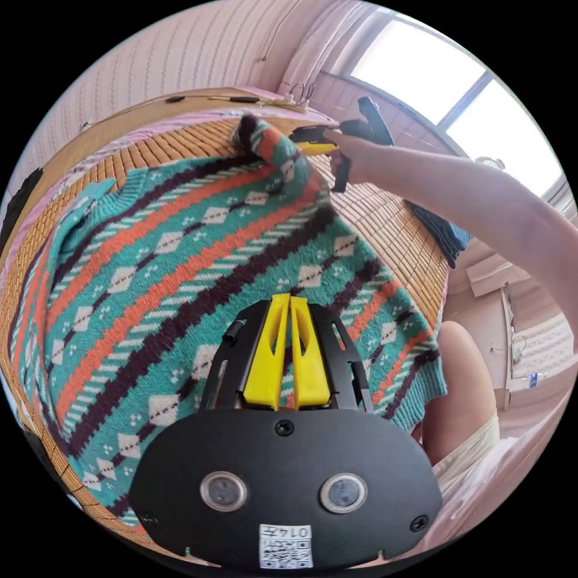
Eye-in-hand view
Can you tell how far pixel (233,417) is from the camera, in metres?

It's roughly 0.047 metres from the lens.

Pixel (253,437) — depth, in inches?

It's 1.7 inches away.

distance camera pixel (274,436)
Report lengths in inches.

Maybe 1.7 inches.

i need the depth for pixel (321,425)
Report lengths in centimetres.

4.6 centimetres, roughly.

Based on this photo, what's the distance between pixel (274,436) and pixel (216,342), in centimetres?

The distance is about 11.8 centimetres.

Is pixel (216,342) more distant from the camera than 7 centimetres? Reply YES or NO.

YES.

